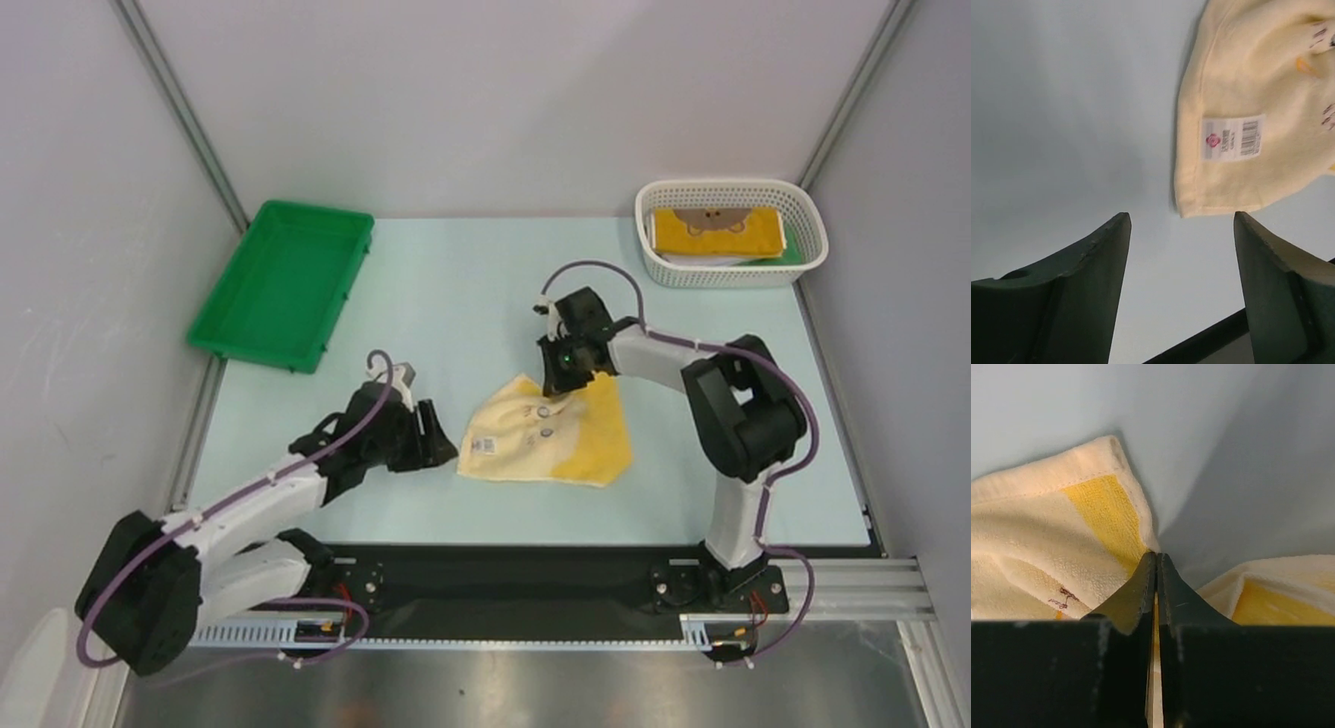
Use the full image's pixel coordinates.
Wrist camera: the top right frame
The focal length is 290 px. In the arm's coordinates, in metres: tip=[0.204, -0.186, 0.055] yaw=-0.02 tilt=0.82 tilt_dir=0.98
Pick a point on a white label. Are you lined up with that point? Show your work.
White label: at (1233, 137)
Going straight down, the gripper lands at: (1146, 197)
Gap right in the image ~ 0.059 m
Gap up in the image ~ 0.036 m
Image right, in the arm's axes = (cos(yaw), sin(yaw)) = (cos(-0.02), sin(-0.02)) = (1.000, -0.020)
Image up, in the arm's axes = (-sin(yaw), cos(yaw)) = (0.020, 1.000)
Move = gap right * image right + gap up * image up = 0.059 * (1.000, -0.020) + 0.036 * (0.020, 1.000) = (0.060, 0.035) m
Goal = tip + move = (0.204, -0.186) + (0.060, 0.035) = (0.264, -0.151) m
Length of the move = sqrt(0.060**2 + 0.035**2) = 0.069 m
Lined up (within 0.02 m)? 0.069 >= 0.02, so no
